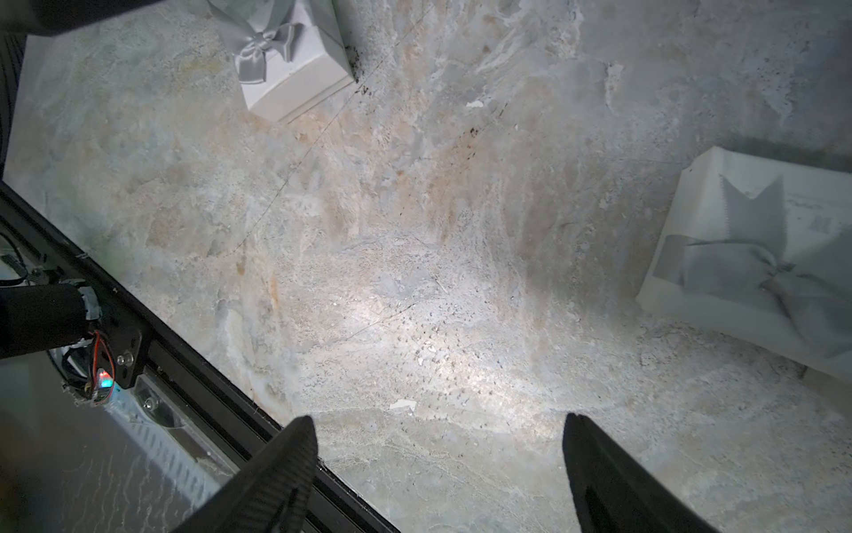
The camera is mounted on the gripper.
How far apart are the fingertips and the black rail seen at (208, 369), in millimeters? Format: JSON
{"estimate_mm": 287}

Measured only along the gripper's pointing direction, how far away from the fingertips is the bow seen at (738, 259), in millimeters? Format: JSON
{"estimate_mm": 51}

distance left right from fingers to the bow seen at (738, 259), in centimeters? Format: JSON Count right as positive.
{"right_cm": 12.7}

